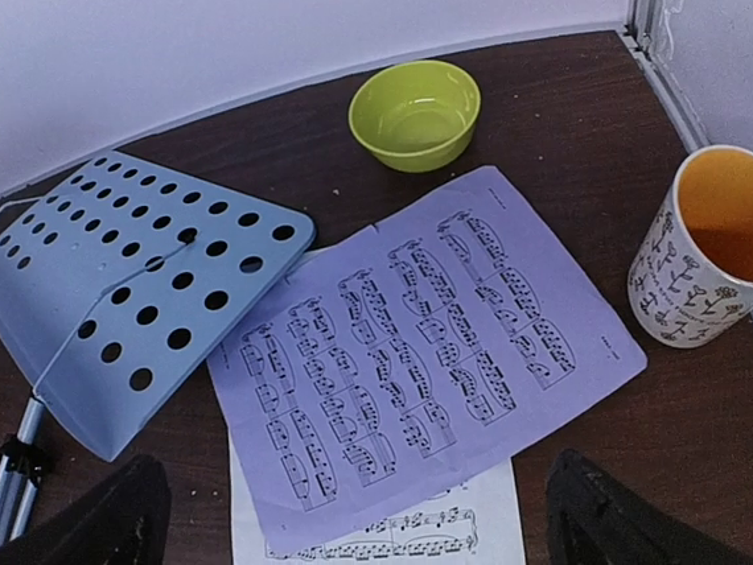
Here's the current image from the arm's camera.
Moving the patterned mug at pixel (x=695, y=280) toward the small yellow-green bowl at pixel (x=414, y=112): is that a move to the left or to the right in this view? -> Left.
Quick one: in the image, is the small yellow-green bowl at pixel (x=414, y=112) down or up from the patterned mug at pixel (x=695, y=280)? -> Up.
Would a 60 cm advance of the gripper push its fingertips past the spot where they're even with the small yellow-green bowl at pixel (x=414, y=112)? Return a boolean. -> True
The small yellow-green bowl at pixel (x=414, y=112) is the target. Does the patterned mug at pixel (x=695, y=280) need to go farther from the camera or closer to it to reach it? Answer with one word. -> Farther.
